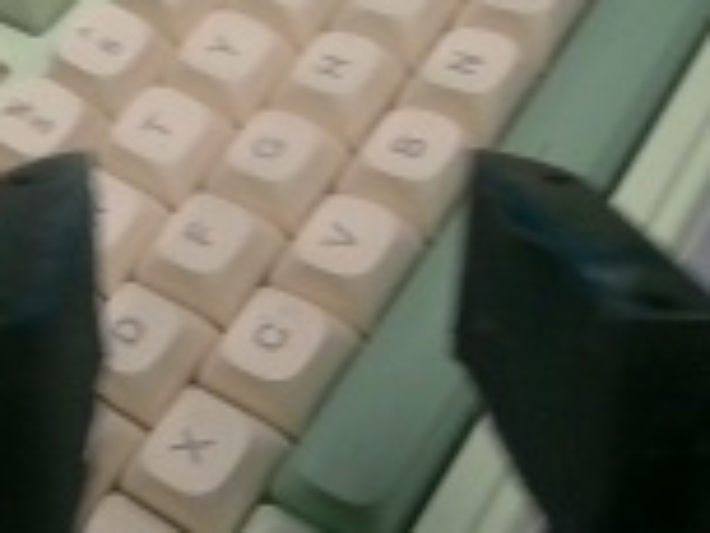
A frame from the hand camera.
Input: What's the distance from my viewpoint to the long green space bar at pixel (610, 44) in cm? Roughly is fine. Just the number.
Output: 17
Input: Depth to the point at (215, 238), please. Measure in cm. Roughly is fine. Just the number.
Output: 15
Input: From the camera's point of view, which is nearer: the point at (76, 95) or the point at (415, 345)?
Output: point at (415, 345)
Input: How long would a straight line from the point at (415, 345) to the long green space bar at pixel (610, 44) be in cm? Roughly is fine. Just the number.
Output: 6
